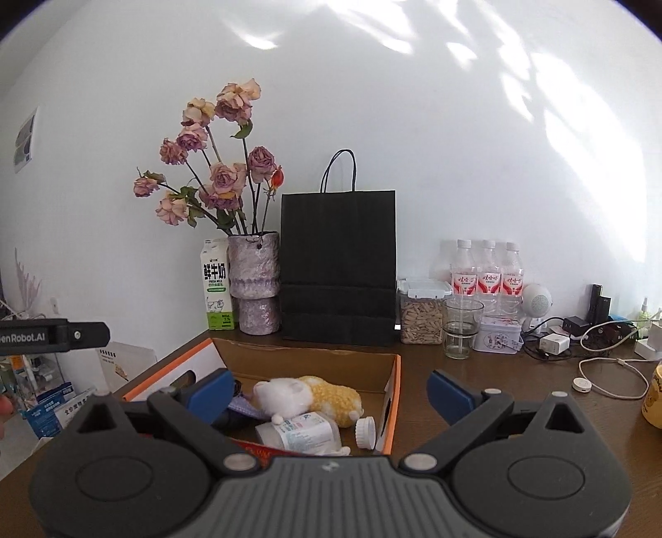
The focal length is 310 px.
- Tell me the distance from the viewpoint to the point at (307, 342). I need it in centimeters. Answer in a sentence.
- The point at (307, 342) is at a depth of 69 cm.
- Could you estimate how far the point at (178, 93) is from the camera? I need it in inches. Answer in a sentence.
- From where the picture was taken, the point at (178, 93) is about 28 in away.
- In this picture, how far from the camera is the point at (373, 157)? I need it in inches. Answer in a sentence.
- In camera coordinates, the point at (373, 157) has a depth of 26 in.
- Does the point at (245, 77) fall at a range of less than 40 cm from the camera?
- Nope.
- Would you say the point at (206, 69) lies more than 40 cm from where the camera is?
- Yep.
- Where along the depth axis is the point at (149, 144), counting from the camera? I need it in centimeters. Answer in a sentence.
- The point at (149, 144) appears at a camera distance of 78 cm.
